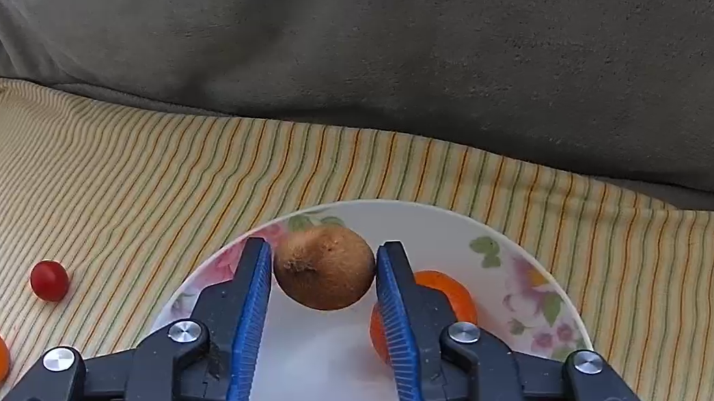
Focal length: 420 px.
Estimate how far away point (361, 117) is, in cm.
23.4
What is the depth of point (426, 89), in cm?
20.6
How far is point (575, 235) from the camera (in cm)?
17.1
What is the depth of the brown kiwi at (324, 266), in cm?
11.7
